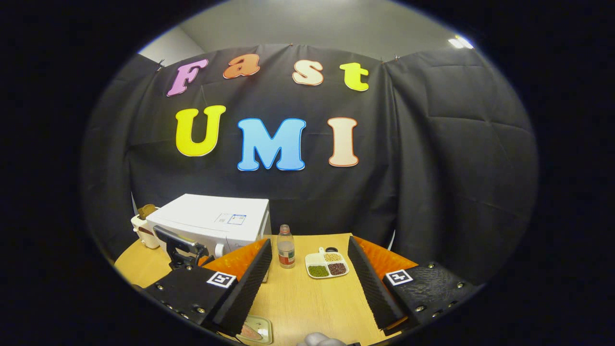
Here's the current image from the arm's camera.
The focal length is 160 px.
At what distance from the camera does the point at [263, 106] appear? A rough figure will do. Don't use digits.
Answer: seventy-one centimetres
is the point at [379, 165] more distant from the lens than the point at [239, 280]
Answer: yes
Not the pixel distance, the real one: how far is the point at [365, 208] from the point at [263, 106]? A rough figure will do. Don't use digits.
Answer: eighty-five centimetres
Say whether the point at [325, 166] is located less than 50 centimetres from the camera that shot this.
Answer: no
Less than 79 centimetres between the lens and the point at [243, 204]?
Answer: yes
depth from camera for the point at [365, 208]
A rough figure will do. Don't use digits.
Answer: eighty-three centimetres
Report the depth value at the point at [392, 186]. A rough figure will do. Don't use digits.
Answer: seventy-nine centimetres
Measure how far the point at [243, 204] and the point at [379, 165] are from each other. A rough figure will do. Don't use digits.
Answer: seventy-three centimetres
